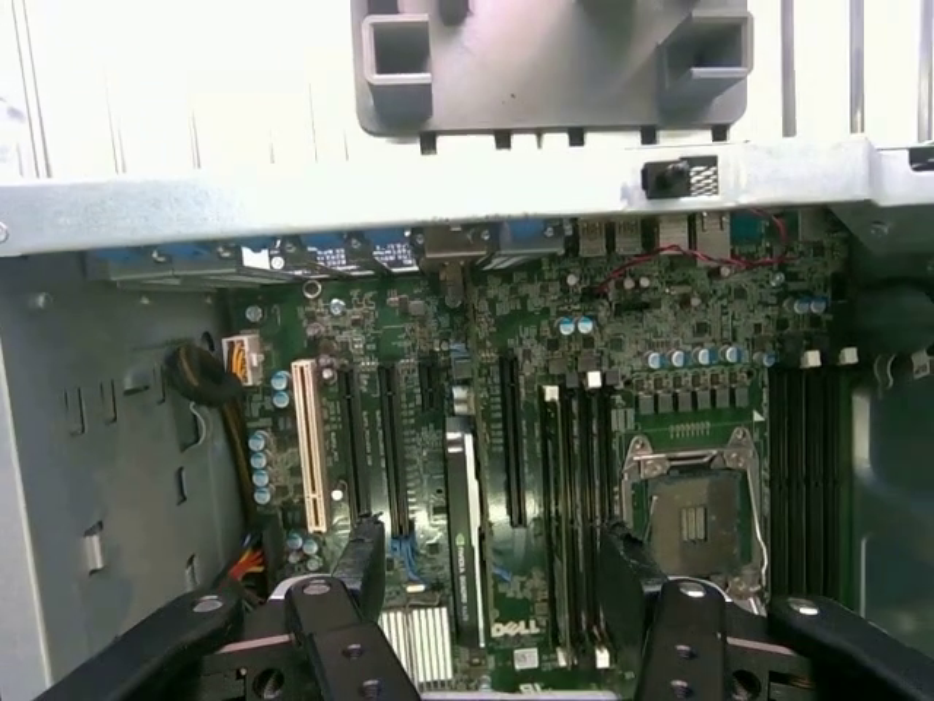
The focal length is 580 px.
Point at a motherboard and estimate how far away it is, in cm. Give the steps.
Pixel: (507, 408)
Edge pixels: (253, 478), (770, 446)
Size in pixels = √((770 − 253)² + (478 − 446)²) = 518 px
Physical size ≈ 27.4 cm
Depth = focal length × physical size / size in pixels = 580 × 27.4 / 518 = 30.7 cm
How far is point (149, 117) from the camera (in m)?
0.296
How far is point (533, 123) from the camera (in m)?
0.302
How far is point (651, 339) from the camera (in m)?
0.301
